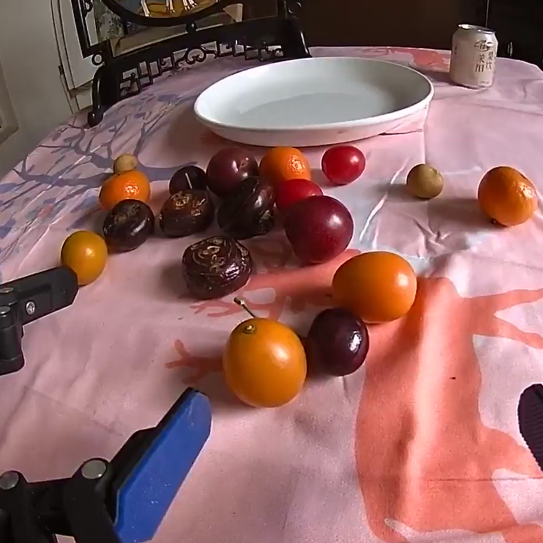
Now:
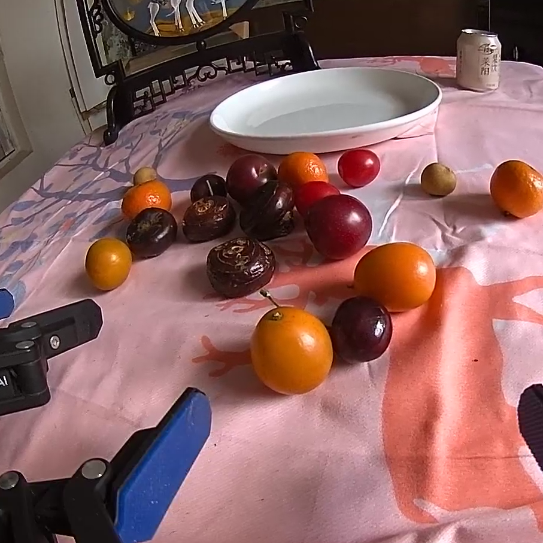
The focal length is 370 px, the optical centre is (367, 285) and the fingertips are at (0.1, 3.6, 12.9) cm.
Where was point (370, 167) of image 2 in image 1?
[355, 165]
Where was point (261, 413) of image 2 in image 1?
[234, 424]
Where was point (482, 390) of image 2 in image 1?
[458, 409]
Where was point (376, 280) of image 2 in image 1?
[354, 290]
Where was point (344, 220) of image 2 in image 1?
[324, 223]
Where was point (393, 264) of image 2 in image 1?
[372, 275]
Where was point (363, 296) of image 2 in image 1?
[341, 308]
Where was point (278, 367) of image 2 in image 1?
[251, 379]
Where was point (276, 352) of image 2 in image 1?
[249, 364]
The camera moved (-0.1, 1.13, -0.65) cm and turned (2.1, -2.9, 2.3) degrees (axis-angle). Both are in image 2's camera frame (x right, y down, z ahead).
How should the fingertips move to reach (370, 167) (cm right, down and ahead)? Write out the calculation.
Same point in image 1: (355, 165)
Lens distortion: small
With the camera's turn undone = (355, 165) rotated by (-2.1, 2.9, -2.3) degrees = (369, 180)
Disparity in y = 180 - 167 = 13 px
Pixels from centre = 180 - 285 = -105 px
Depth = (focal length * move down - pixels from centre * move ahead) / disparity = (370 * 1.13 - (-105) * (-0.65)) / 13 = (418.1 - 68.25) / 13 = 349.85 / 13 = 26.9 cm
Right of the camera ~ 0.3 cm
Down from the camera ~ -8.8 cm
Offset = (right, down, depth) - fingertips = (0.3, -8.8, 26.9) - (0.1, 3.6, 12.9) = (0.2, -12.4, 14.0) cm
Between the fingers? no
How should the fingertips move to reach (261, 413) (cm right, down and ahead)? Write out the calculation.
Same point in image 1: (234, 424)
Lens distortion: too large to triangulate
Estimated depth ~ 15.2 cm
Right of the camera ~ -4.7 cm
Down from the camera ~ 5.7 cm
Offset = (right, down, depth) - fingertips = (-4.7, 5.7, 15.2) - (0.1, 3.6, 12.9) = (-4.8, 2.1, 2.3) cm
Between the fingers? no
